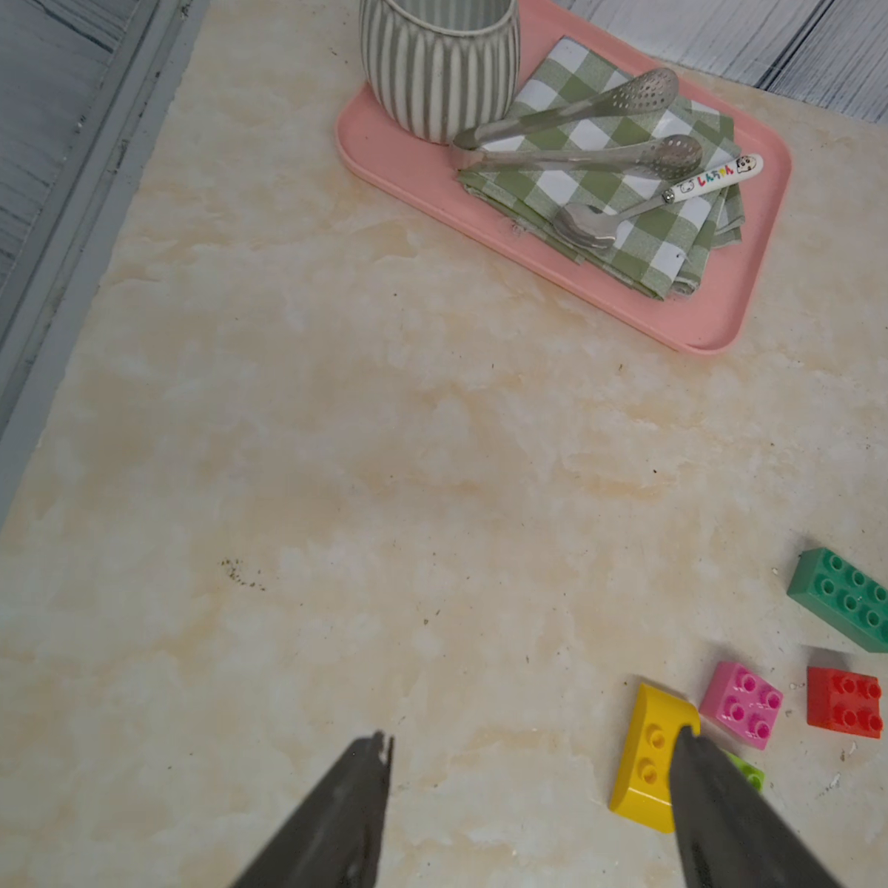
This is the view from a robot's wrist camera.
[request] From the viewpoint of someone looking out from the camera, is the yellow brick near (x=661, y=713) on their left or right?
[reply] right
[request] To bring the dark green brick near (x=834, y=590) into the middle of the view after focusing on the yellow brick near (x=661, y=713), should I tell the operator to pan left or right?
[reply] right
[request] If you stood in front of the camera facing into its lens, which hand would be on the side of the pink brick near (x=740, y=701): left or right?
[reply] left
